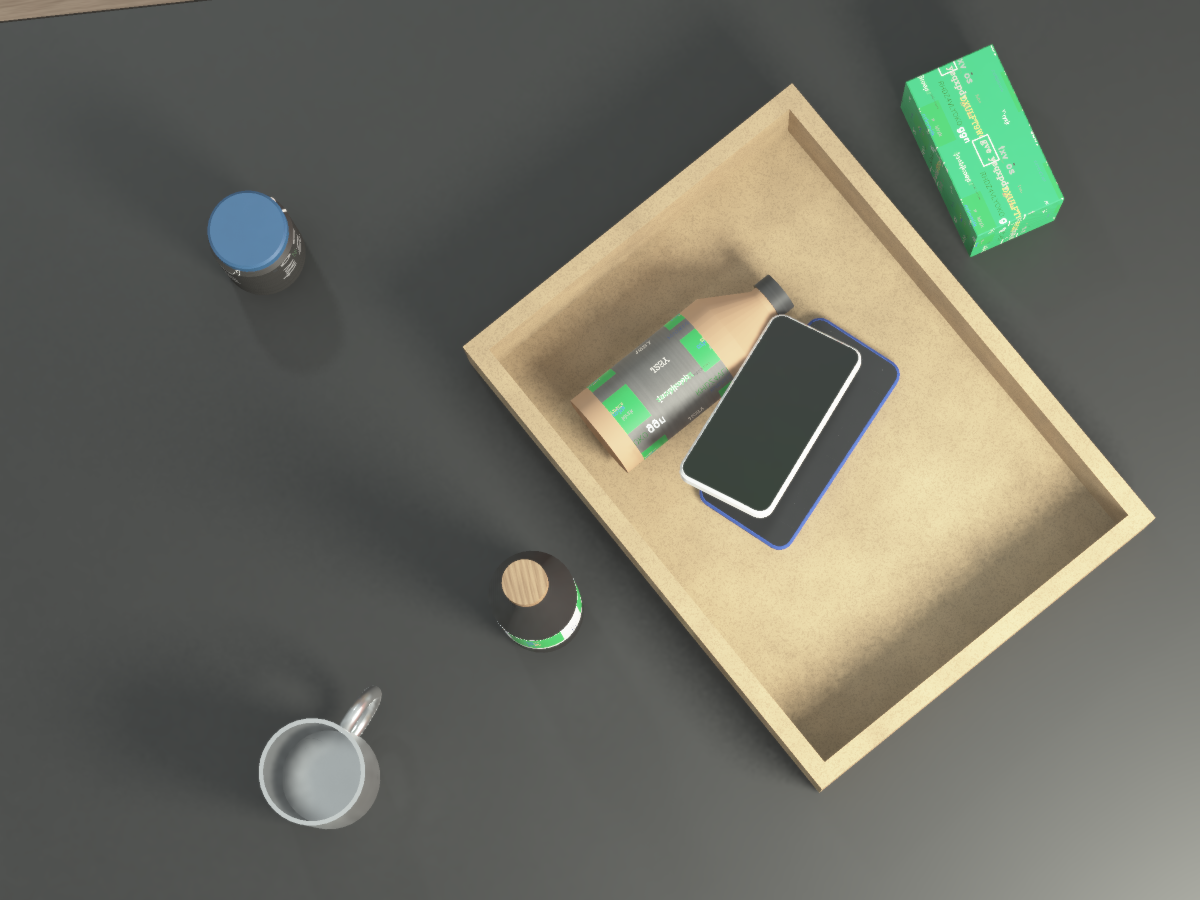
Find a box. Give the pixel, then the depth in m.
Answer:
(981, 150), 2.572 m

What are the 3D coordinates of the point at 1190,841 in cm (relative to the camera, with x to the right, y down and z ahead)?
(41.9, 27.8, 258.8)

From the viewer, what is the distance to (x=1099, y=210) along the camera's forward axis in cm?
264.7

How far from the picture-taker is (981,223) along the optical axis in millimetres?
2565

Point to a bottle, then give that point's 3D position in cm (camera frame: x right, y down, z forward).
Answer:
[677,372], at (5.5, -5.5, 257.4)

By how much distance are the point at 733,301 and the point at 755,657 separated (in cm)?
25.5

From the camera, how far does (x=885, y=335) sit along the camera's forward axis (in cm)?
263.8

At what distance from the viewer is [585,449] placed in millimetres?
2635

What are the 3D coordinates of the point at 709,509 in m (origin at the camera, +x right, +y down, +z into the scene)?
(0.079, 0.043, 2.627)

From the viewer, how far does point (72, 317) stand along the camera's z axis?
2.664 m

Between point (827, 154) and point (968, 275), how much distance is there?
5.82 inches

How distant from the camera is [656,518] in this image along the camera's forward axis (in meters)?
2.627

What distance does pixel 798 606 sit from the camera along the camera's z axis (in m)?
2.615

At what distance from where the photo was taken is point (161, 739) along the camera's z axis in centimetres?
262.2

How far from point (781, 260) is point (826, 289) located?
0.128 ft

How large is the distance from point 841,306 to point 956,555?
0.199 meters
